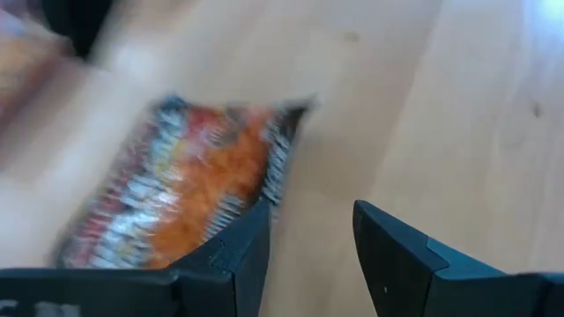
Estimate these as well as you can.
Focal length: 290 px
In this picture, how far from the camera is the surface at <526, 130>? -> About 148 millimetres
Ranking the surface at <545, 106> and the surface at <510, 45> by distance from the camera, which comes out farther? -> The surface at <510, 45>
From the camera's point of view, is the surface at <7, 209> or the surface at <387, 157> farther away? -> The surface at <7, 209>
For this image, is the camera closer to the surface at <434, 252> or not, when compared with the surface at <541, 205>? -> Yes
